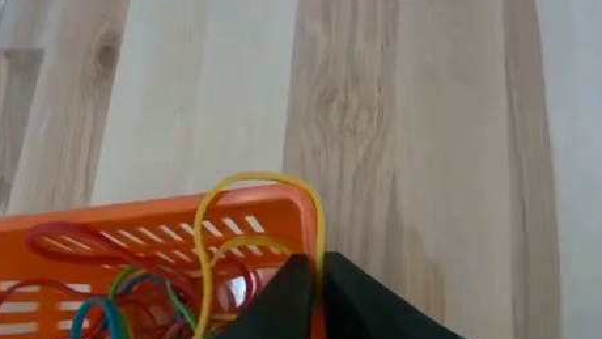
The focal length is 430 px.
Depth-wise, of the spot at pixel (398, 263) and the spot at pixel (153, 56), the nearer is the spot at pixel (398, 263).
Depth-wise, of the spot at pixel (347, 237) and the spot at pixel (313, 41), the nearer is the spot at pixel (347, 237).
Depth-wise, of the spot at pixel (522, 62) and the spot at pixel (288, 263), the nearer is the spot at pixel (288, 263).
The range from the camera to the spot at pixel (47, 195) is 19cm.
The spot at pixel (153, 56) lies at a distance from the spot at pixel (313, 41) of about 8cm.
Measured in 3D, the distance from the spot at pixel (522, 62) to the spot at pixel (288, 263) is 14cm.
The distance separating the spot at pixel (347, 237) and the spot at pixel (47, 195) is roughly 14cm.
